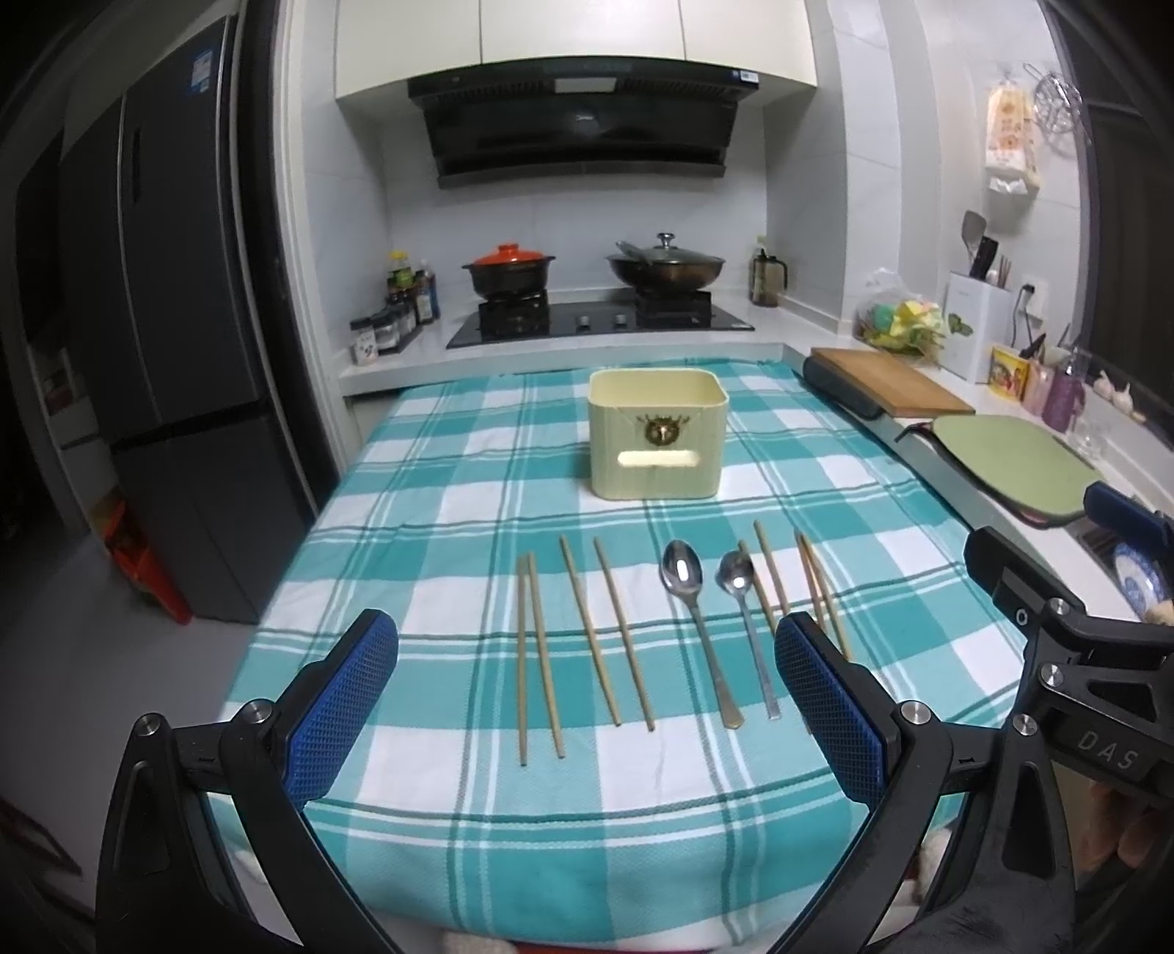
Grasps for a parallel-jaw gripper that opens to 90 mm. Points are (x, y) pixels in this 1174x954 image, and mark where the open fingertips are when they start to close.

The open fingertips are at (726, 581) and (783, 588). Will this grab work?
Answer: No

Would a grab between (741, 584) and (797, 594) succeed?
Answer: No

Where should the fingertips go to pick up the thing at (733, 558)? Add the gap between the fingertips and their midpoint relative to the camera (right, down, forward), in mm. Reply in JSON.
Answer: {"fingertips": [[710, 570], [765, 581]], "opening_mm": 57, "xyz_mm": [151, 88, 420]}

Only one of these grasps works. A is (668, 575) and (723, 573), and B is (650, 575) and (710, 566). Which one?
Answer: B

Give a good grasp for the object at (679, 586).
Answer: [[652, 574], [710, 569]]

